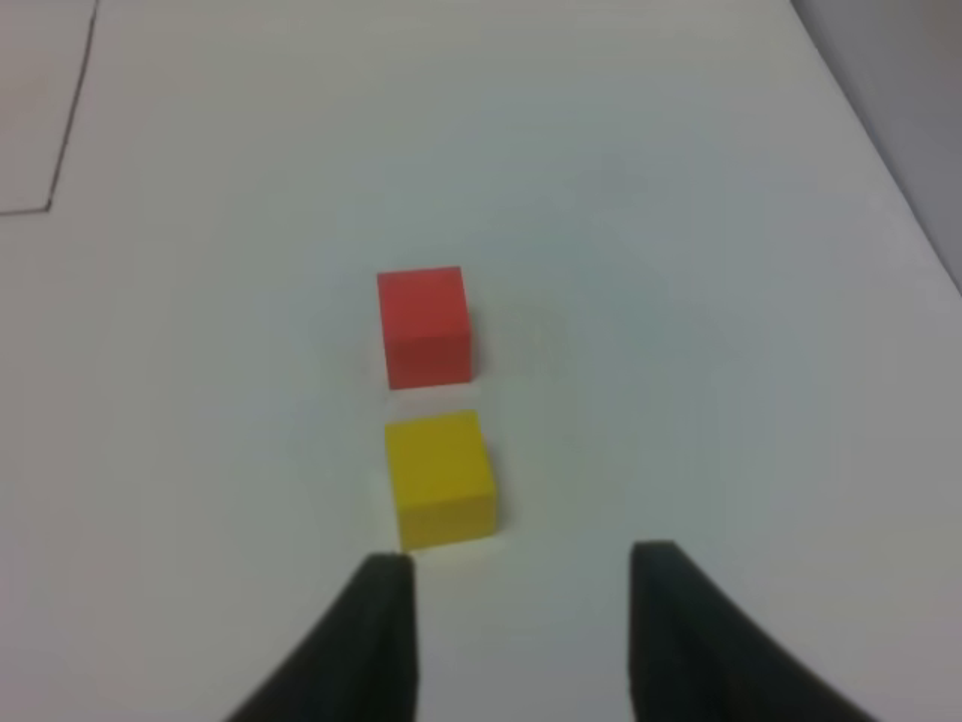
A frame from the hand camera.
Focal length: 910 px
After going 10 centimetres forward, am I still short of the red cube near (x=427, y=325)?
Yes.
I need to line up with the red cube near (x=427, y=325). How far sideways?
Left: 1.9 centimetres.
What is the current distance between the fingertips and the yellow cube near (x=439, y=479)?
About 25.0 centimetres.
